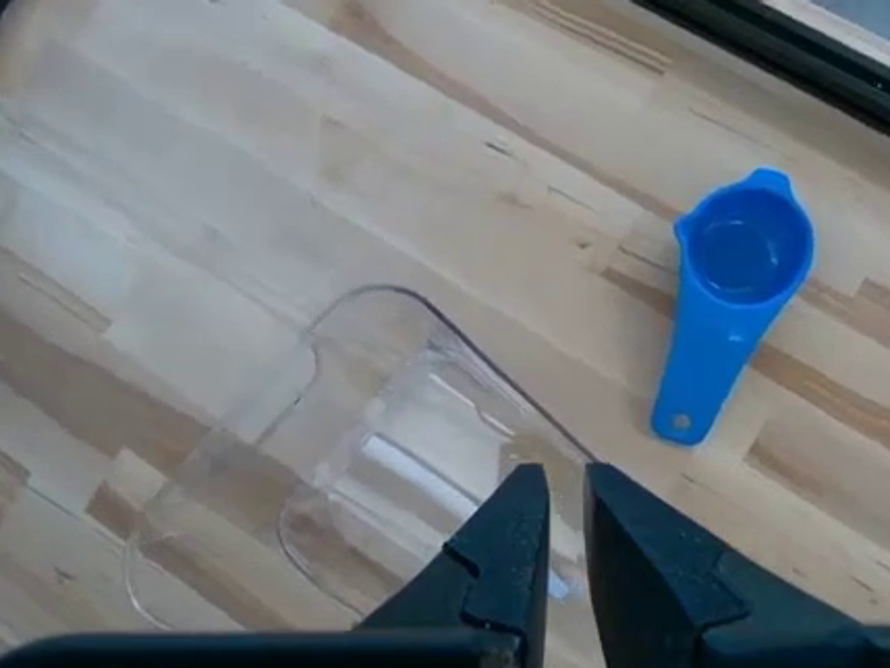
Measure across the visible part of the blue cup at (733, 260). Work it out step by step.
True size ≈ 11.1 cm
Edges: (662, 376), (786, 177)
Size in pixels = √((786 − 662)² + (376 − 177)²) = 234 px
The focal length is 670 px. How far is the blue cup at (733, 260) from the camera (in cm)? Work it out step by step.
Distance = focal length × true size ÷ size in pixels = 670 × 11.1 ÷ 234 = 31.8 cm
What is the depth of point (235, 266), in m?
0.385
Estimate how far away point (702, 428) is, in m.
0.339
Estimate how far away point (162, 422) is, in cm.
38.3
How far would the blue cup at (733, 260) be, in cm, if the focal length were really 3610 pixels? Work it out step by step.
Distance = focal length × true size ÷ size in pixels = 3610 × 11.1 ÷ 234 = 171.2 cm
